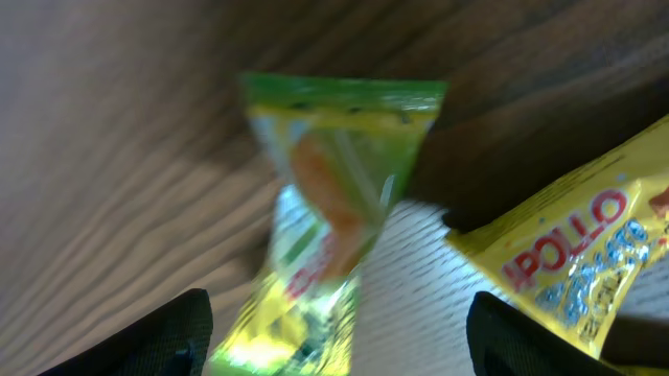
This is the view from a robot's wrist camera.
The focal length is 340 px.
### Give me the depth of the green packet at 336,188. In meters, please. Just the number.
0.096

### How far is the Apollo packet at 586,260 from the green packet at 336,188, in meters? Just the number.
0.071

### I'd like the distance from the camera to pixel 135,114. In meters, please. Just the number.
0.144

